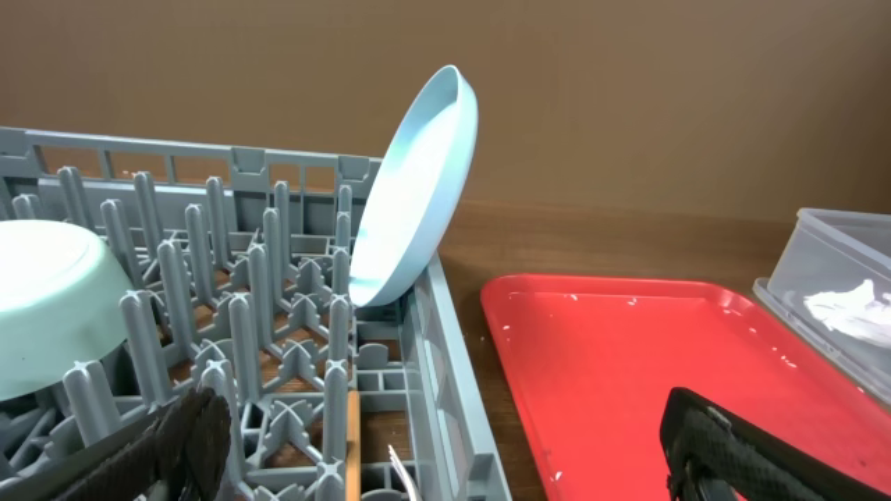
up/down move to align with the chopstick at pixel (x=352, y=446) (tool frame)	0.126 m down.
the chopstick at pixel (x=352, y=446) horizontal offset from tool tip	0.049 m to the left.
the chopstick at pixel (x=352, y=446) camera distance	0.240 m.
